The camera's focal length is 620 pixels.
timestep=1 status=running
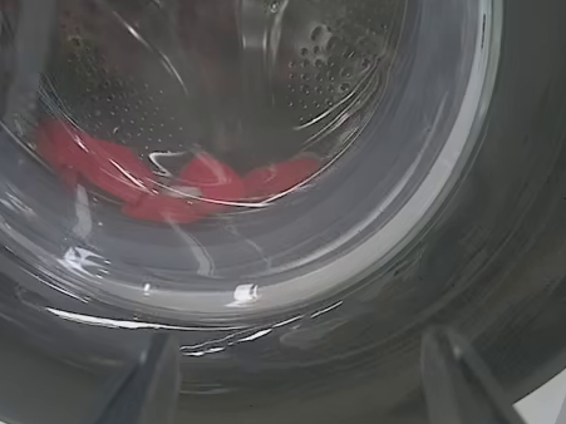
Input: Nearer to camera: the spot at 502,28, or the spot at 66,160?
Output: That would be the spot at 502,28.
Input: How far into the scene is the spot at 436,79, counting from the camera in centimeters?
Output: Around 36.6 centimeters.
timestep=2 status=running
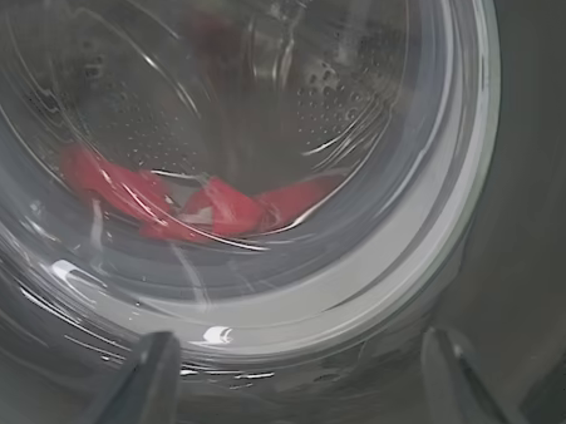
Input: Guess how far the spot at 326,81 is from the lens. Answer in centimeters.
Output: About 43.6 centimeters from the camera.
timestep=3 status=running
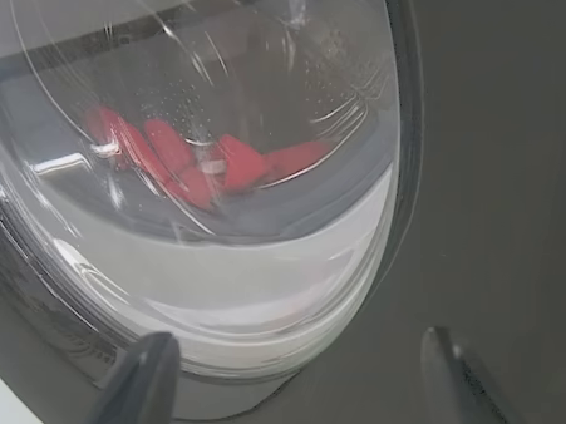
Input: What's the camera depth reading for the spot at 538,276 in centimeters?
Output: Depth: 16.7 centimeters.
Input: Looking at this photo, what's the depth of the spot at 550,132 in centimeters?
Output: Looks like 15.7 centimeters.
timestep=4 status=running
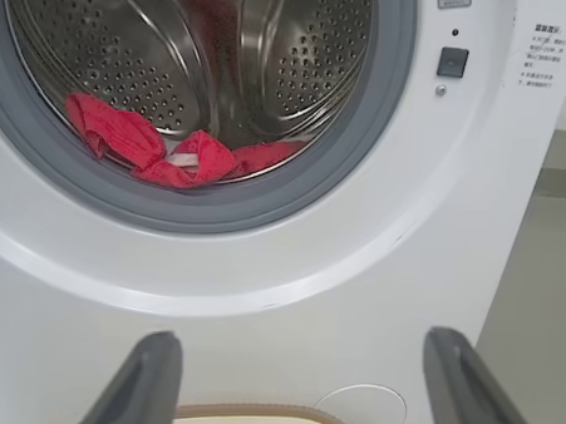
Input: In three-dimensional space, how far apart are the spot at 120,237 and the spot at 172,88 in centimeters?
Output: The distance is about 34.8 centimeters.
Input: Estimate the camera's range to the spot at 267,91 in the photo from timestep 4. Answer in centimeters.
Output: The camera is 86.0 centimeters from the spot at 267,91 in the photo from timestep 4.
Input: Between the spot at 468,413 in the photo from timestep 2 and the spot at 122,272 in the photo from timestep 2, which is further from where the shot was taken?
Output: The more distant is the spot at 122,272 in the photo from timestep 2.
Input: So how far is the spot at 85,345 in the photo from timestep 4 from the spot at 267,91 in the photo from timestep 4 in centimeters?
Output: About 43.4 centimeters, straight-line.
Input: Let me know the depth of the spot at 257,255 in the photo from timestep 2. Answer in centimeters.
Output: 46.5 centimeters from the camera.
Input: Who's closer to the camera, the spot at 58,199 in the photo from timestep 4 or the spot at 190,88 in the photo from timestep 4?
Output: The spot at 58,199 in the photo from timestep 4, by the look of it.
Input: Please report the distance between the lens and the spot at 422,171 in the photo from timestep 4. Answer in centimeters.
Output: 54.2 centimeters, roughly.
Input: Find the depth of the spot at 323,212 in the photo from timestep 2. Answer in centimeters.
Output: The depth is 46.0 centimeters.
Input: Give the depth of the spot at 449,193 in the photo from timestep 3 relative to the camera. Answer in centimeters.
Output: Depth: 17.8 centimeters.
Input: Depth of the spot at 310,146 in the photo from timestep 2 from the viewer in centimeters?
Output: I'd estimate 45.7 centimeters.
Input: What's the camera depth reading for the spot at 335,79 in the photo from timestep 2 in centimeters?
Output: That's 43.3 centimeters.
